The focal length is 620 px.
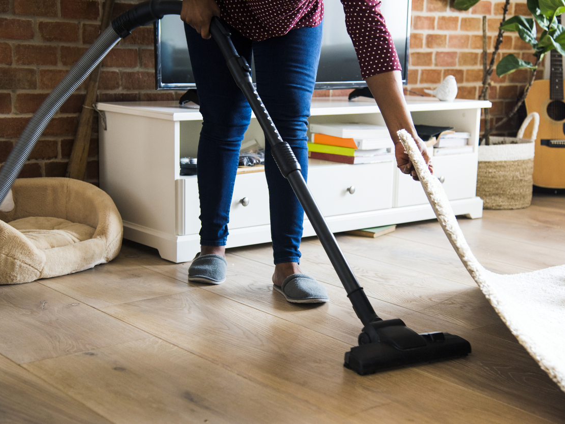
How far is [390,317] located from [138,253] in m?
0.86

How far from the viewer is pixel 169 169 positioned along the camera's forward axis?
70.1 inches

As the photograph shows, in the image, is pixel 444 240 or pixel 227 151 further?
pixel 444 240

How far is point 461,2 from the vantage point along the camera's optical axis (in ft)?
9.45

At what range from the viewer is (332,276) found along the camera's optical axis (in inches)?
65.5

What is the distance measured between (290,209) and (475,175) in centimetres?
134

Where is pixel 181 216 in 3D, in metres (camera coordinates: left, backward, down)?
(0.29, -1.78, 0.01)

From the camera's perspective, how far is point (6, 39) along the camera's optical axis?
1.88 meters

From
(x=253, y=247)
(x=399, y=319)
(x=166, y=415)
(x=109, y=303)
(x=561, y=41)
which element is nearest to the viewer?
(x=166, y=415)

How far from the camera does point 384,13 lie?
2474 millimetres

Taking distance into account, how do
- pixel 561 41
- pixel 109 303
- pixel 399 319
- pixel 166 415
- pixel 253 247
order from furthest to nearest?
pixel 561 41
pixel 253 247
pixel 109 303
pixel 399 319
pixel 166 415

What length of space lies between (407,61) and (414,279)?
1230 mm

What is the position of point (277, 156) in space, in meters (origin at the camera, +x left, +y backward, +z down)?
(0.01, -1.11, -0.10)

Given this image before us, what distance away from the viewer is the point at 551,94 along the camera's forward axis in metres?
3.11

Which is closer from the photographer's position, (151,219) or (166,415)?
(166,415)

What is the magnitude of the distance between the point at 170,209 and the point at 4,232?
0.47m

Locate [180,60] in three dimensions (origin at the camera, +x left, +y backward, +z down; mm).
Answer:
(322, -1968, -481)

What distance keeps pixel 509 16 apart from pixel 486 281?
2.77 metres

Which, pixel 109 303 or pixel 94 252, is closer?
pixel 109 303

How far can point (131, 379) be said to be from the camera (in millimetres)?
1009

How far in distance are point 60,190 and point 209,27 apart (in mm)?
878

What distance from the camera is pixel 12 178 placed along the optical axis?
133 cm

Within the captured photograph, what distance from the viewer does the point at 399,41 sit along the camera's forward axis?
8.28 feet
